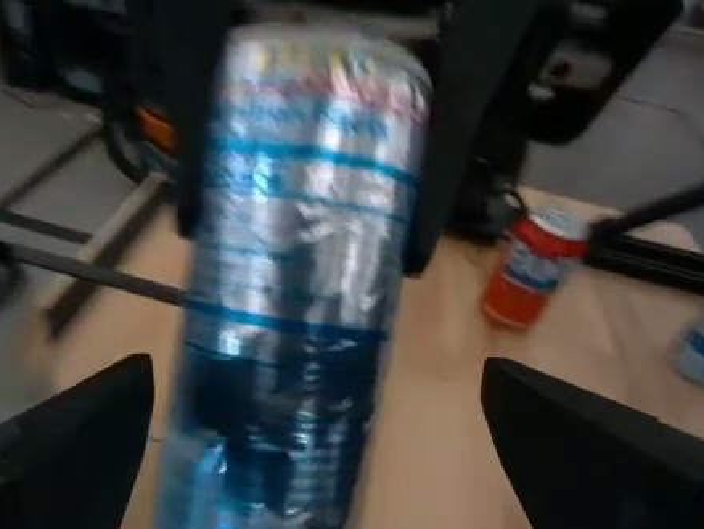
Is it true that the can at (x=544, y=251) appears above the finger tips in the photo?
Yes.

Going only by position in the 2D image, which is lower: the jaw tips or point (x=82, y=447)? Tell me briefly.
Point (x=82, y=447) is lower in the 2D image.

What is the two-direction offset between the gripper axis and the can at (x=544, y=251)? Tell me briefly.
Go 23.0 centimetres right and 7.2 centimetres down.

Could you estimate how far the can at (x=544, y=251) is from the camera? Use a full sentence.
The image puts the can at (x=544, y=251) at a depth of 48.3 centimetres.

